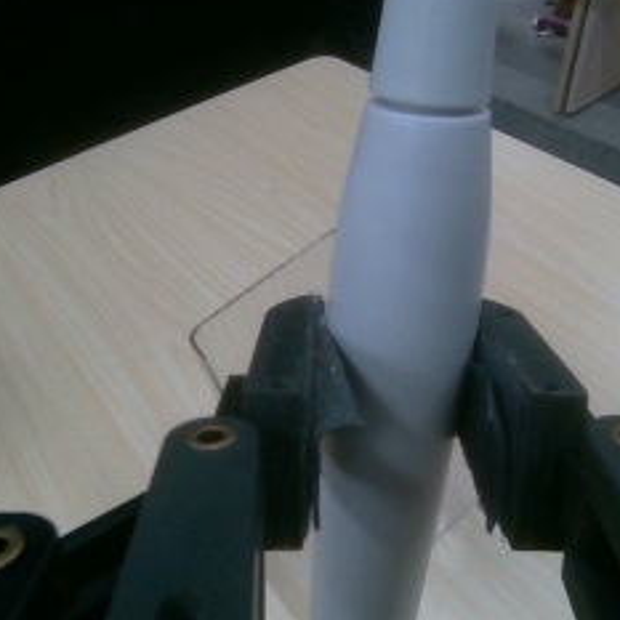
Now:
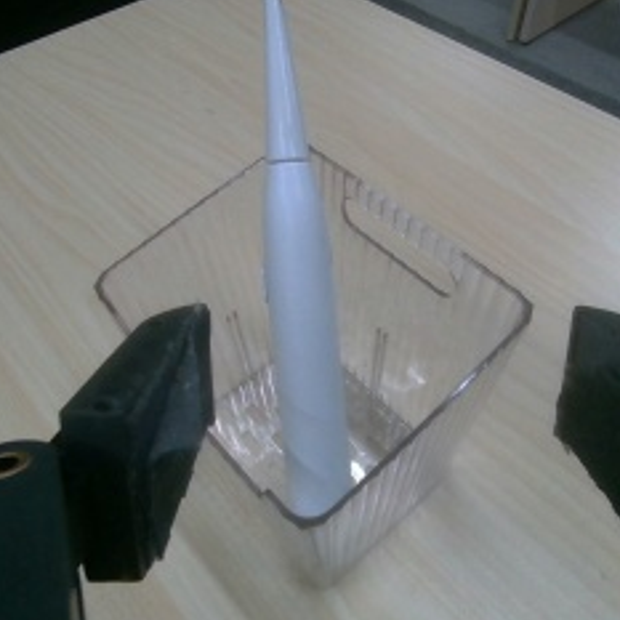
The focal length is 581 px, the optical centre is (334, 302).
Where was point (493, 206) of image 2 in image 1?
[520, 274]
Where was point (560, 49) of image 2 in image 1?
[606, 119]
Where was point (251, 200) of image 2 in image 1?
[309, 272]
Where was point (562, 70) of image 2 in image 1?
[608, 139]
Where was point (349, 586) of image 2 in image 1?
hidden
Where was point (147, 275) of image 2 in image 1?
[227, 330]
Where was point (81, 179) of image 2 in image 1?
[166, 249]
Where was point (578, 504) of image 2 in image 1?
hidden
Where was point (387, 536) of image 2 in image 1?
hidden
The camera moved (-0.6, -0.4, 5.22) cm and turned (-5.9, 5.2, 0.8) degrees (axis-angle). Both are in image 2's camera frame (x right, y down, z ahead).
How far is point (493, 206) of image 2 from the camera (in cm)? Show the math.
Match in image 1: (520, 274)
Lens distortion: small
Without the rotation = (520, 274) rotated by (5.9, -5.2, -0.8) degrees = (464, 213)
Parallax in x = 464 - 493 = -29 px
Pixels from centre = 464 - 334 = 130 px
Depth = (focal length × move right - pixels from centre × move ahead) / parallax = (581 × (-0.6) - 130 × 5.22) / (-29) = (-348.6 - 678.6) / (-29) = -1027.2 / (-29) = 35.4 cm
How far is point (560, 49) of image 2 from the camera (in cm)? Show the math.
Match in image 1: (606, 119)
Lens distortion: small
Without the rotation = (606, 119) rotated by (5.9, -5.2, -0.8) degrees = (550, 56)
Parallax in x = 550 - 560 = -10 px
Pixels from centre = 550 - 334 = 216 px
Depth = (focal length × move right - pixels from centre × move ahead) / parallax = (581 × (-0.6) - 216 × 5.22) / (-10) = (-348.6 - 1127.52) / (-10) = -1476.12 / (-10) = 147.6 cm
